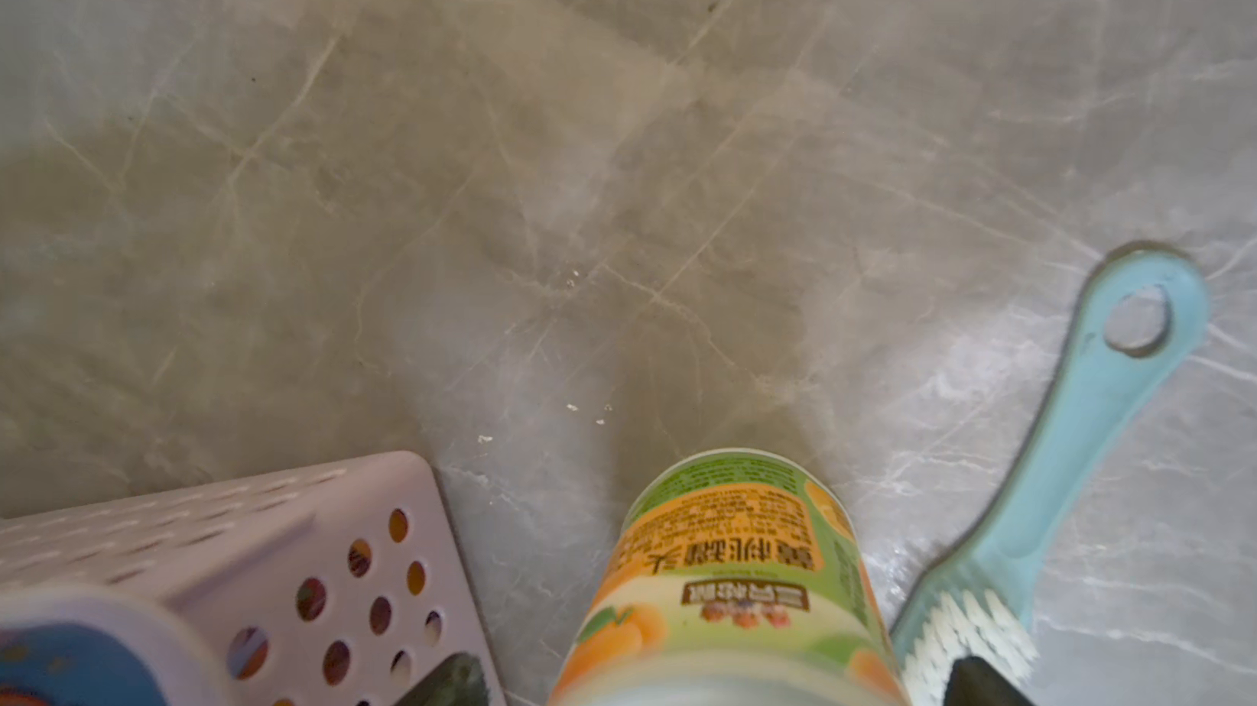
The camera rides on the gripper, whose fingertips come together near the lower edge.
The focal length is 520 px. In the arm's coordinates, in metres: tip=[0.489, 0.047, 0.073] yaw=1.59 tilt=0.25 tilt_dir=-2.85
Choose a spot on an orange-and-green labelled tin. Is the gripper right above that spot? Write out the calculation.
Orange-and-green labelled tin: at (718, 563)
Where the gripper would land: (706, 682)
Gap right in the picture ≈ 0.001 m
Gap up in the picture ≈ 0.019 m
Picture right, in the arm's axes = (cos(yaw), sin(yaw)) = (cos(1.59), sin(1.59)) = (-0.019, 1.000)
Picture up, in the arm's axes = (-sin(yaw), cos(yaw)) = (-1.000, -0.019)
Move = gap right · picture right + gap up · picture up = 0.001 · (-0.019, 1.000) + 0.019 · (-1.000, -0.019) = (-0.019, 0.001) m
Target = tip + move = (0.489, 0.047) + (-0.019, 0.001) = (0.470, 0.048) m
Distance to move = √((-0.019)² + 0.001²) = 0.019 m
Lined up (within 0.02 m)? 0.019 < 0.02, so yes
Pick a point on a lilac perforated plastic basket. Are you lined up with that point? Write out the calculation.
Lilac perforated plastic basket: at (336, 532)
Where the gripper would land: (706, 682)
Gap right in the picture ≈ -0.087 m
Gap up in the picture ≈ 0.014 m
Picture right, in the arm's axes = (cos(yaw), sin(yaw)) = (cos(1.59), sin(1.59)) = (-0.019, 1.000)
Picture up, in the arm's axes = (-sin(yaw), cos(yaw)) = (-1.000, -0.019)
Move = gap right · picture right + gap up · picture up = -0.087 · (-0.019, 1.000) + 0.014 · (-1.000, -0.019) = (-0.012, -0.087) m
Target = tip + move = (0.489, 0.047) + (-0.012, -0.087) = (0.477, -0.040) m
Distance to move = √((-0.012)² + (-0.087)²) = 0.088 m
Lined up (within 0.02 m)? 0.088 ≥ 0.02, so no
